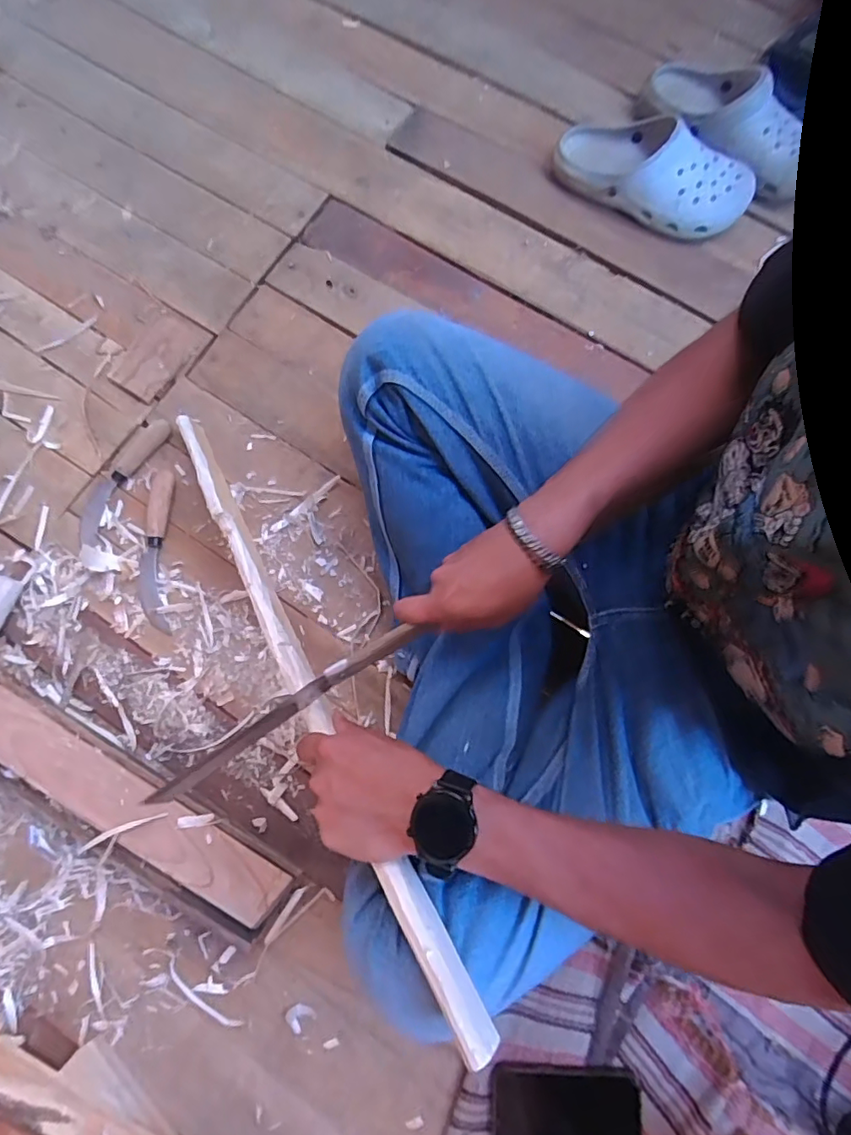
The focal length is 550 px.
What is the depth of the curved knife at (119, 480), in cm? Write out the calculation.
Edges: (158, 420), (89, 571)
Actual span across the line of sight ≈ 21.3 cm
Apparent span = √((158 - 89)² + (571 - 420)²) = 166 px
Distance from the camera = focal length × actual span / apparent span = 550 × 21.3 / 166 = 70.6 cm
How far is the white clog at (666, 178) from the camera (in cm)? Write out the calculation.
Edges: (570, 127), (744, 214)
Actual span across the line of sight ≈ 27.9 cm
Apparent span = √((744 - 570)² + (214 - 127)²) = 195 px
Distance from the camera = focal length × actual span / apparent span = 550 × 27.9 / 195 = 78.7 cm
